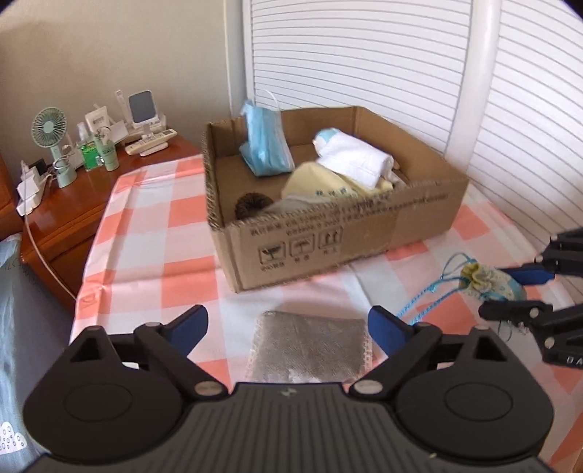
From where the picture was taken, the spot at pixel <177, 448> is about 3.9 cm away.
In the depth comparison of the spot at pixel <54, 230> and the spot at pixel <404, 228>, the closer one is the spot at pixel <404, 228>.
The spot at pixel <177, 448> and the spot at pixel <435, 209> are 27.0 cm apart.
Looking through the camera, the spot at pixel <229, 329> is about 21.1 cm away.
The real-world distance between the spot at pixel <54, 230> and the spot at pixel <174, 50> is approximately 65.9 cm.
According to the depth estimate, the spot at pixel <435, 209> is 23.7 cm from the camera.
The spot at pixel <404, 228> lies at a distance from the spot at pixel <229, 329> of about 18.2 cm.
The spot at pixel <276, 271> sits 22.3 cm from the camera.
